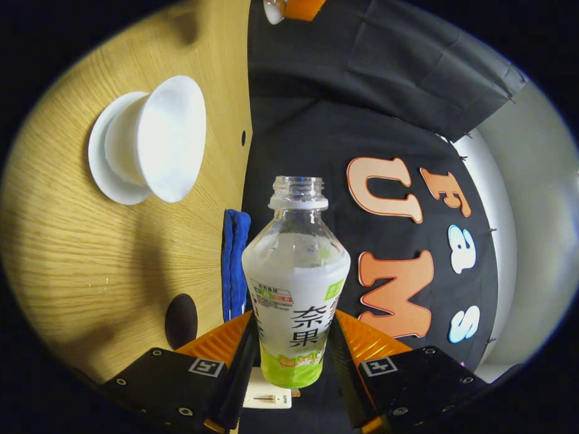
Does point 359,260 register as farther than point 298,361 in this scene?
Yes

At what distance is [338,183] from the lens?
1.986 feet

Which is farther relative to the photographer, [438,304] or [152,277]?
[438,304]

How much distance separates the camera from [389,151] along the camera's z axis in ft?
2.303

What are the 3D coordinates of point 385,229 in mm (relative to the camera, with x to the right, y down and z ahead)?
(293, 40, 560)

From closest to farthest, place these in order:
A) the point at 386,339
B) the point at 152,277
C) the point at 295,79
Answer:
the point at 386,339, the point at 152,277, the point at 295,79

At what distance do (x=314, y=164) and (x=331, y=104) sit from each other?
407 mm

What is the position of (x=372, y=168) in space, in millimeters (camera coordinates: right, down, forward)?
(293, -196, 647)

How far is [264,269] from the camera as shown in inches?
3.18

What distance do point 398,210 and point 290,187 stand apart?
0.623 m

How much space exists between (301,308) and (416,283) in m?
0.598

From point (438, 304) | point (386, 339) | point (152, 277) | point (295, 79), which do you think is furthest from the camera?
point (295, 79)

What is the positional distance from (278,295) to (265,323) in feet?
0.099

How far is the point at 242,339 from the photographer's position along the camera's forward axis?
0.087m

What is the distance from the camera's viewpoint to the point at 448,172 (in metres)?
0.745

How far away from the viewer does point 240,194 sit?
53.0cm

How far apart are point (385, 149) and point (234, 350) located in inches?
33.27

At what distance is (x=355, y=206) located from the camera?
58.1cm

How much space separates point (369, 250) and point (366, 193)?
21.0 cm

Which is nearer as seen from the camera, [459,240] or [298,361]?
[298,361]

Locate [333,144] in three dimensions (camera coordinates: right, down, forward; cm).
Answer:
(15.5, -29.6, 66.2)

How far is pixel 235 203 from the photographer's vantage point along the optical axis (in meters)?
0.470

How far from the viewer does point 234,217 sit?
37.6cm
